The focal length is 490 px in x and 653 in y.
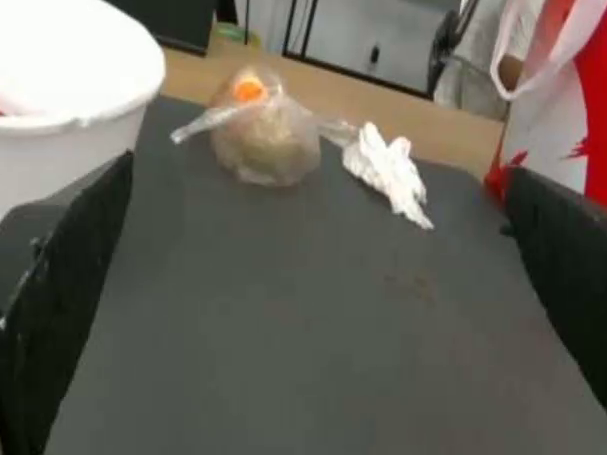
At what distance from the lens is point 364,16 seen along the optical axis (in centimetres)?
328.3

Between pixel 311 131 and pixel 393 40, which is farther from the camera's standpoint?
pixel 393 40

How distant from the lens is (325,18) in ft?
10.505

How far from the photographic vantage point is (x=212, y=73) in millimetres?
646

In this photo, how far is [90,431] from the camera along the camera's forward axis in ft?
0.728

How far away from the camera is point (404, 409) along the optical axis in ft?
0.981

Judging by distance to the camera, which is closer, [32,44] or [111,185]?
[111,185]

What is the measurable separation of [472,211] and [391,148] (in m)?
0.117

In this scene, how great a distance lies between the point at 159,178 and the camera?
39.3cm

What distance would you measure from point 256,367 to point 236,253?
0.089 m

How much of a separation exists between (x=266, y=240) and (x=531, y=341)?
0.219m

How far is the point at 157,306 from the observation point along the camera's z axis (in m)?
0.291

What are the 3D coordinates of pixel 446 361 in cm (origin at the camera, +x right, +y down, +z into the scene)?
(9.9, 6.9, 34.6)

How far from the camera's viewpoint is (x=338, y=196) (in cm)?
47.9

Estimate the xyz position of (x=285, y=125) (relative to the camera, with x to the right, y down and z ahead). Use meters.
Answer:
(-0.016, -0.066, 0.411)

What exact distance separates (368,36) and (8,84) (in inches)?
126.54

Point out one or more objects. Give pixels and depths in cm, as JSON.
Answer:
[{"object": "crumpled tissue", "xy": [390, 172], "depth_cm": 49.5}, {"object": "dark mat", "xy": [300, 341], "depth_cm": 31.2}, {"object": "knotted bag", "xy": [262, 133], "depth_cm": 40.7}]

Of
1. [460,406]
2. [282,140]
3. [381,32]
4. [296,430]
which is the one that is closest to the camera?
[296,430]
